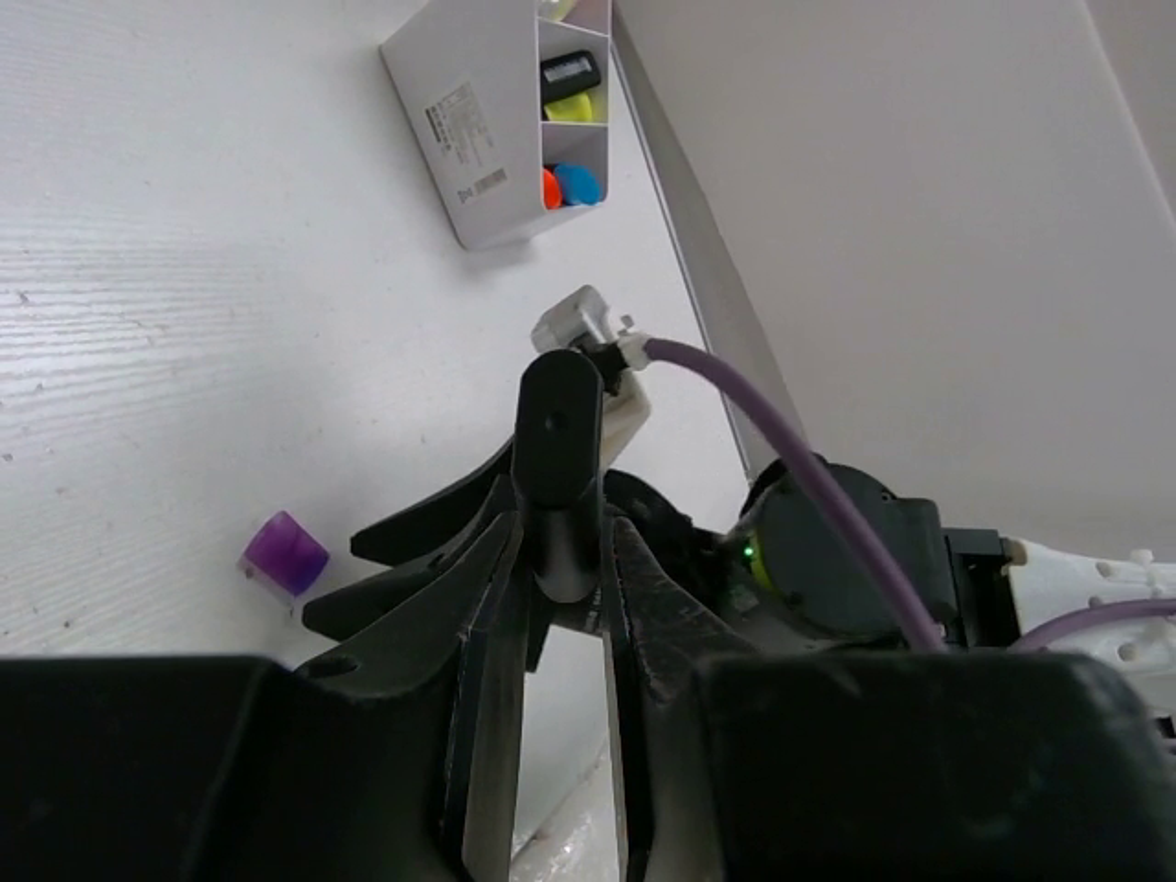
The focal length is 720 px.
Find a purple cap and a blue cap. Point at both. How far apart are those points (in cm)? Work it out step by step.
Purple cap: pixel (283, 552), depth ≈ 32.1 cm
Blue cap: pixel (577, 182), depth ≈ 44.7 cm
Offset in the image plane ≈ 24.8 cm
Depth offset = 44.7 - 32.1 = 12.6 cm
Distance = √(offset in the image plane² + depth offset²) = √(24.8² + 12.6²) = 27.8 cm
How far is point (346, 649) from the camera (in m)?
0.080
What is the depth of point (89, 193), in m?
0.294
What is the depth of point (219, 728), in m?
0.039
